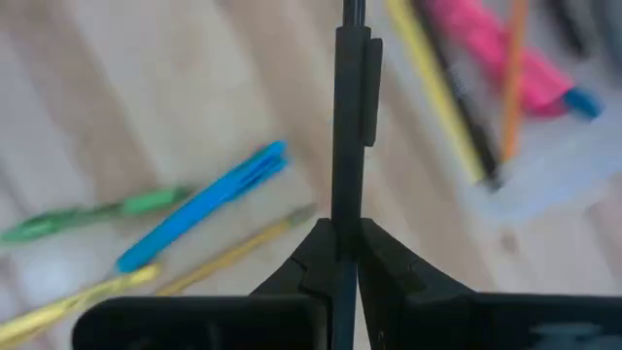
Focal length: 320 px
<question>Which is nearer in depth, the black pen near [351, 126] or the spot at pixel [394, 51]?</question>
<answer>the black pen near [351, 126]</answer>
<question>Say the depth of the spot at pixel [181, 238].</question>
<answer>21.4 centimetres</answer>
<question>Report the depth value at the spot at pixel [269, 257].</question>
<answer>21.3 centimetres</answer>
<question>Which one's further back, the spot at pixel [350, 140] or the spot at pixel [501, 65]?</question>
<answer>the spot at pixel [501, 65]</answer>
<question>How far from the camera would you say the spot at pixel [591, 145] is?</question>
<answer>19.3 centimetres</answer>
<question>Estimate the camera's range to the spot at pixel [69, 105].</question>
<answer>20.9 centimetres</answer>
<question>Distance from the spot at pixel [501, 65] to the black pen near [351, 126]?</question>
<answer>14.8 centimetres</answer>
